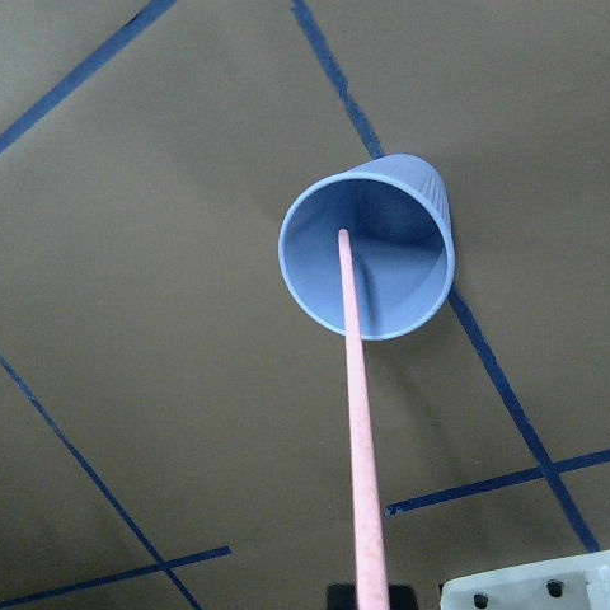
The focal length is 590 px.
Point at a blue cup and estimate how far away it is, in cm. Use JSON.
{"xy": [390, 202], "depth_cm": 35.7}
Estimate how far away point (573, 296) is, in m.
0.36
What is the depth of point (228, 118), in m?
0.38
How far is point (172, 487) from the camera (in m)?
0.54
